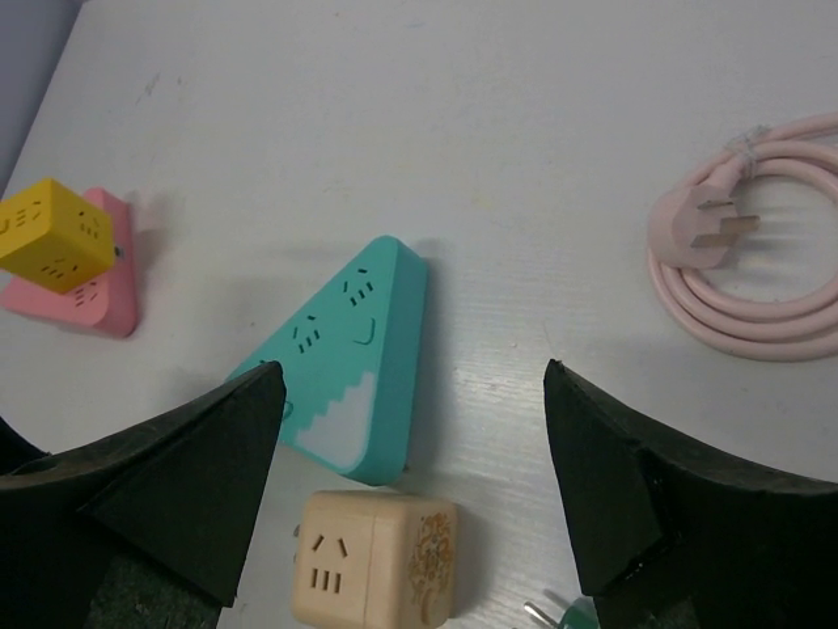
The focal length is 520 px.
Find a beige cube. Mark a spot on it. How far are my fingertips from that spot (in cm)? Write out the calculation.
Where the fingertips would meet: pixel (411, 376), depth ≈ 14.9 cm
Beige cube: pixel (376, 551), depth ≈ 21.4 cm
Ahead = object depth − fingertip depth = 21.4 − 14.9 = 6.5 cm
Right of the fingertips ≈ -1.7 cm
Down from the fingertips ≈ 8.1 cm
Distance = √(ahead² + right² + down²) = √(6.5² + (-1.7)² + 8.1²) = 10.5 cm
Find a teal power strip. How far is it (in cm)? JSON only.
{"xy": [347, 350], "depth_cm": 27.4}
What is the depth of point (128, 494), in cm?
7.6
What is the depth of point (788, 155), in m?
0.23
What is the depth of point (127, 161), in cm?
52.1
